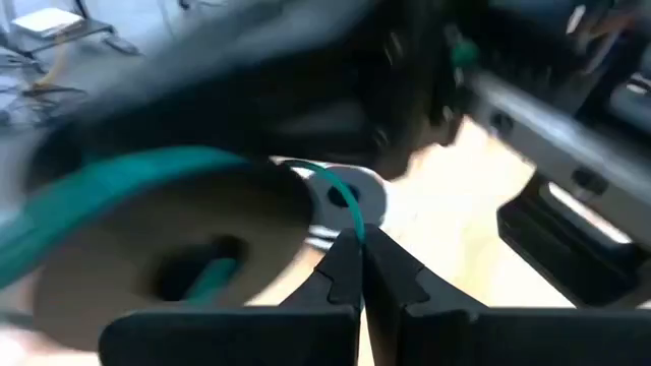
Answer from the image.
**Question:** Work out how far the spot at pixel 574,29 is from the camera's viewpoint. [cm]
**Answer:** About 6.9 centimeters from the camera.

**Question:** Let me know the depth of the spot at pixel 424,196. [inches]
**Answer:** Around 11.8 inches.

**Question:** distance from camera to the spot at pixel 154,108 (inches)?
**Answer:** About 2.8 inches.

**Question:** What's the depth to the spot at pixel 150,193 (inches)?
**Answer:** I'd estimate 2.7 inches.

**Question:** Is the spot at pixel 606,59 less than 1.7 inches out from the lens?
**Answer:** No.

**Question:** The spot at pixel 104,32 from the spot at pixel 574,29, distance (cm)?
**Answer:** Roughly 286.8 centimeters in a straight line.

